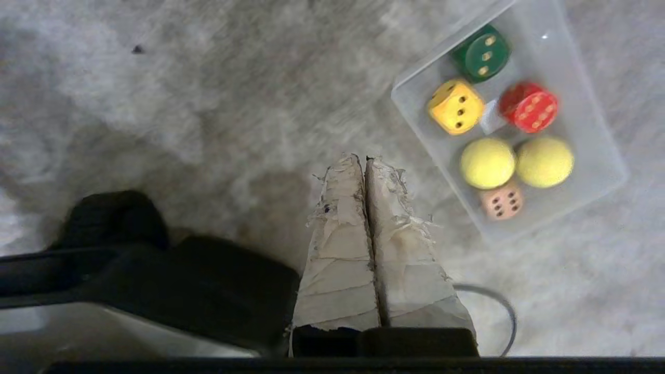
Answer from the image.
Looking at the picture, what's the actual width of the yellow die at pixel [455, 106]? Give it in centimeters. No need to be exact. Digits only.

5

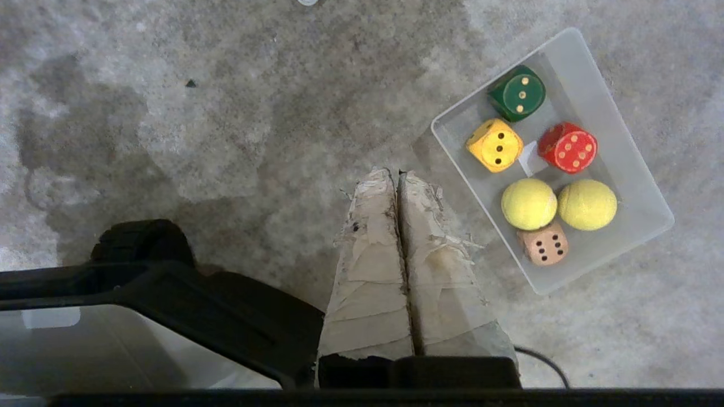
Looking at the picture, what's the actual width of the tan die at pixel [543, 243]? Give it in centimeters. No need to be exact. Digits only.

5

